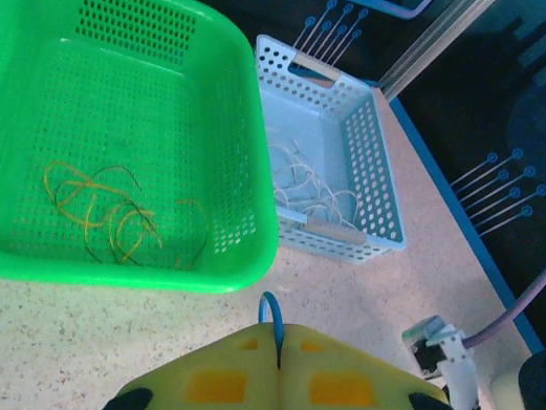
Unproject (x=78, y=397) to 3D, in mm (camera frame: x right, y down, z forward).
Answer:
(-155, 153, 324)

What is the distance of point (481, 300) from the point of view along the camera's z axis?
650 mm

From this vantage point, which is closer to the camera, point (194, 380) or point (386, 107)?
point (194, 380)

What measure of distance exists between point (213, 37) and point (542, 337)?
0.71 meters

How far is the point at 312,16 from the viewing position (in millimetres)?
649

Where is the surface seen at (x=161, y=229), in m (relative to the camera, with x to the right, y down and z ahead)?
(-0.116, 0.025, 0.429)

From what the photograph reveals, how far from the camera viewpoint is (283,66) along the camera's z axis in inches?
23.75

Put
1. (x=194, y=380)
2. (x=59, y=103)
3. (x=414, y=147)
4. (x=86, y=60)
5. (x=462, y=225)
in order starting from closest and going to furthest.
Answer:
(x=194, y=380), (x=59, y=103), (x=86, y=60), (x=462, y=225), (x=414, y=147)

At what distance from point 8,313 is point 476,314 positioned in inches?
24.01

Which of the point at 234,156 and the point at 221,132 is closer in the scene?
the point at 234,156

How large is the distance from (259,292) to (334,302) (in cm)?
10.3

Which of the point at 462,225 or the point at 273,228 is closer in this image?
the point at 273,228

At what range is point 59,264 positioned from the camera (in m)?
0.28

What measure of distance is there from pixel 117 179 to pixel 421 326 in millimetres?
327

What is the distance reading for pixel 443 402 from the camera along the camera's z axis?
0.201ft

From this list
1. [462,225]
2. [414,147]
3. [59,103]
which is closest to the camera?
[59,103]

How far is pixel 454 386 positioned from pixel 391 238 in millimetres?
217

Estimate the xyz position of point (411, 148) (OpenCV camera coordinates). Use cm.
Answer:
(26.7, -10.9, 78.2)

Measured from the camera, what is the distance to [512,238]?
2.336ft

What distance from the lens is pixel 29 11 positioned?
0.41 m

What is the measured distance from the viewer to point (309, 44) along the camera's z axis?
706mm

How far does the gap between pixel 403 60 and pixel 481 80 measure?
0.16 metres

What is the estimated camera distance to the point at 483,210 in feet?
2.46
